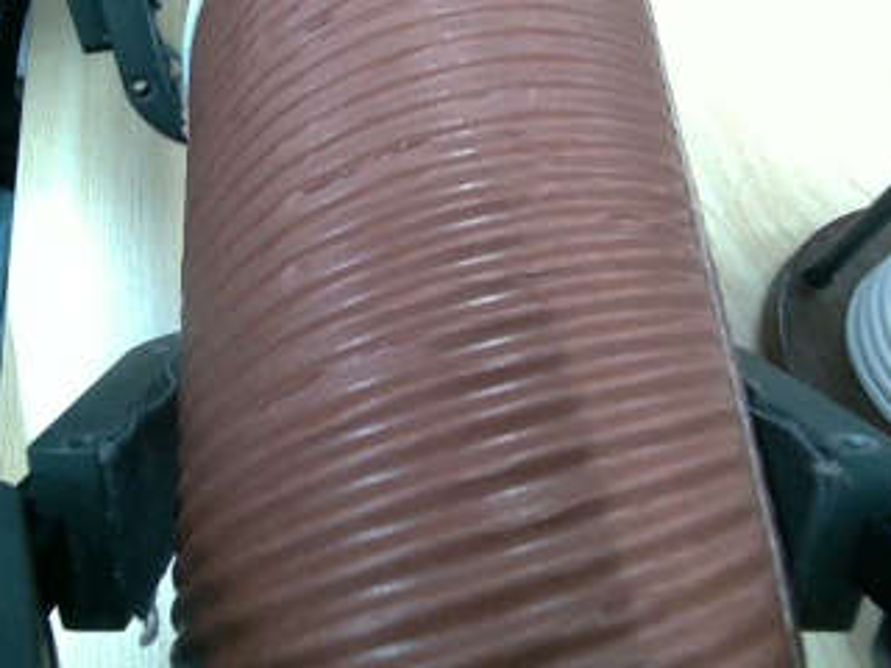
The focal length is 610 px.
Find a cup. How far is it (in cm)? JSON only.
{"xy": [458, 346], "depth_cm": 5.4}
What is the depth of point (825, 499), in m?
0.064
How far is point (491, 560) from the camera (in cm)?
4.9
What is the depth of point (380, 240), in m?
0.058
